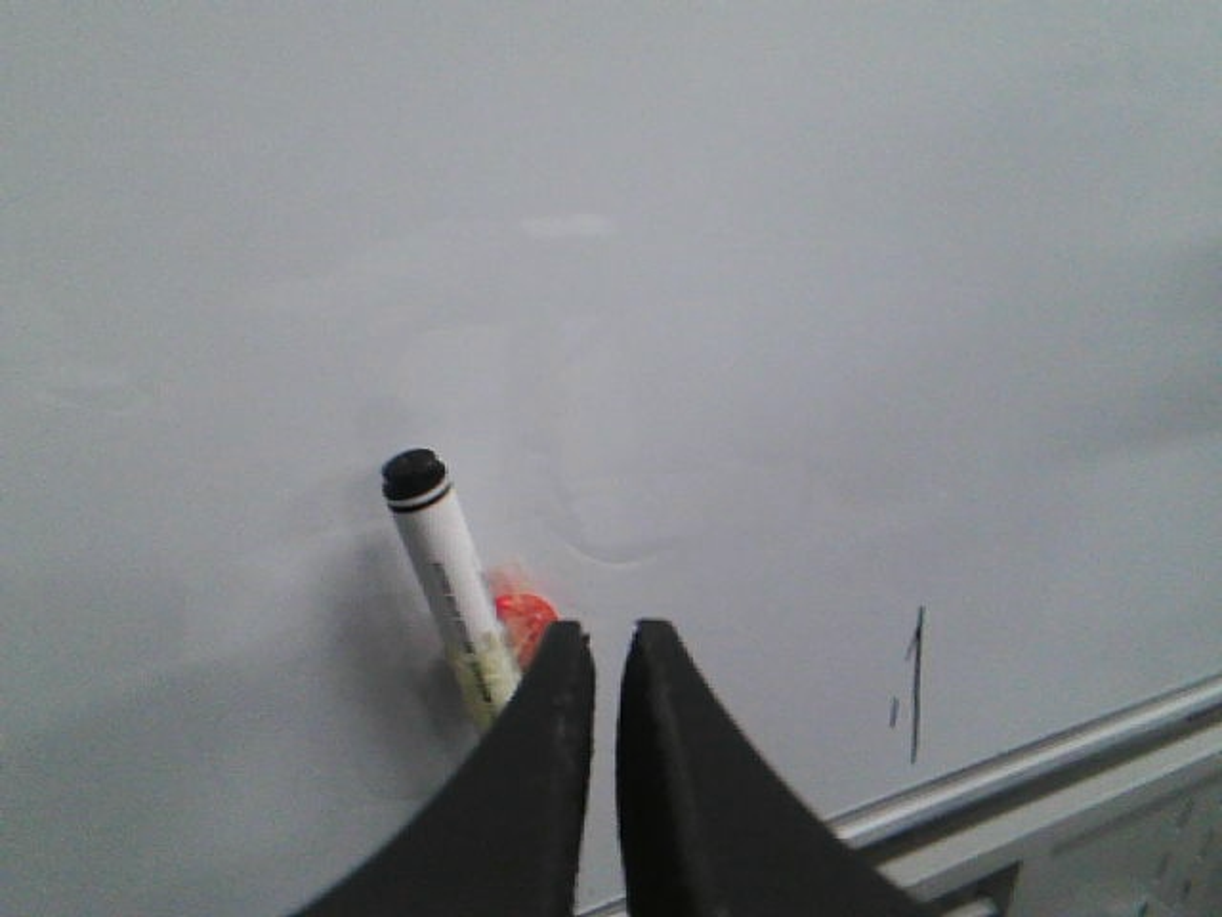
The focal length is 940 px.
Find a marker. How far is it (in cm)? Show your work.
Pixel: (417, 488)
Edge pixels: (426, 597), (481, 576)
Size in pixels = sqrt((481 - 426)^2 + (597 - 576)^2) = 59 px
True size: about 1.4 cm
Distance = focal length * true size / size in pixels = 940 * 1.4 / 59 = 22.3 cm
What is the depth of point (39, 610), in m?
0.20
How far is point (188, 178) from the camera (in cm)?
18.4
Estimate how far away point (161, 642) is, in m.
0.22
